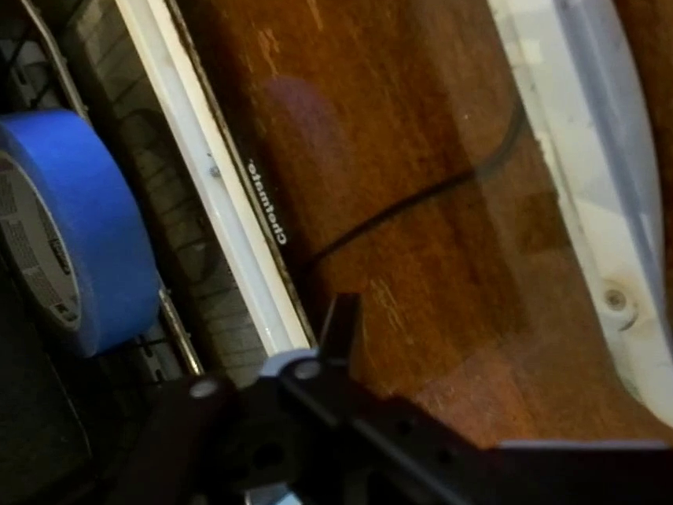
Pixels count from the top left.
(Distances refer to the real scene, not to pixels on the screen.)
The point at (x=376, y=277) and the point at (x=645, y=372) are 132mm apart.
Of the two, the point at (x=376, y=277) and the point at (x=244, y=392), the one nearest the camera is the point at (x=244, y=392).
When the point at (x=380, y=278) and the point at (x=434, y=156) are compared by distance to the camera, the closer is the point at (x=434, y=156).
The camera sees the point at (x=554, y=321) at a depth of 200mm.
The estimated distance from the point at (x=380, y=278) to the point at (x=554, y=321) is 82mm.
Judging by eye, the point at (x=340, y=171) is 252mm from the camera.
The estimated depth of the point at (x=645, y=372) from the camera is 142mm.
Straight-line distance, the point at (x=244, y=392) to the point at (x=340, y=171): 149mm.
